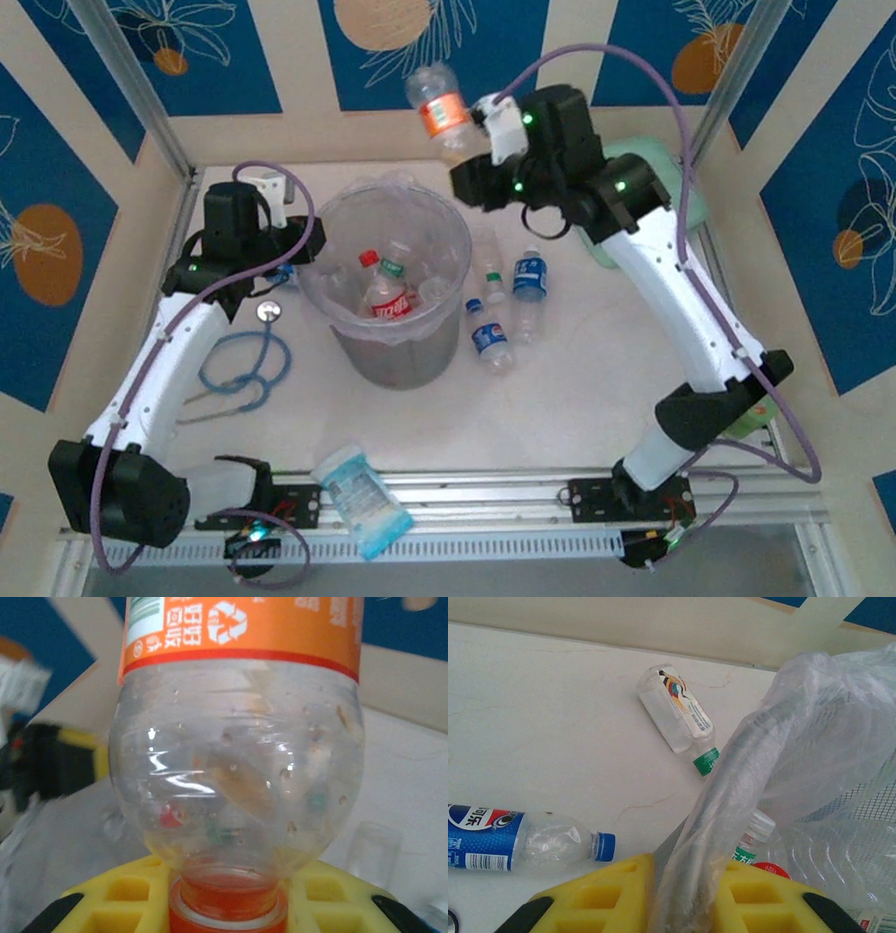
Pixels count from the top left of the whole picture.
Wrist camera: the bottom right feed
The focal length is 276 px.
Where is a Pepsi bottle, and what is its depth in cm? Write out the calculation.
Location: (518, 839)
Opposite edges: (528, 868), (532, 812)
Apparent size = sqrt((532 - 528)**2 + (868 - 812)**2) = 56 px
Actual size ~ 5.4 cm
Depth = focal length * actual size / apparent size = 276 * 5.4 / 56 = 26.6 cm
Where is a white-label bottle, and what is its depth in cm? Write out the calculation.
Location: (678, 716)
Opposite edges: (661, 733), (701, 706)
Apparent size = sqrt((701 - 661)**2 + (733 - 706)**2) = 48 px
Actual size ~ 7.2 cm
Depth = focal length * actual size / apparent size = 276 * 7.2 / 48 = 41.4 cm
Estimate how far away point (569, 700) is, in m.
0.402
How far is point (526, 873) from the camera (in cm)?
29.1
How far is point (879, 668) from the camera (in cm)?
14.2
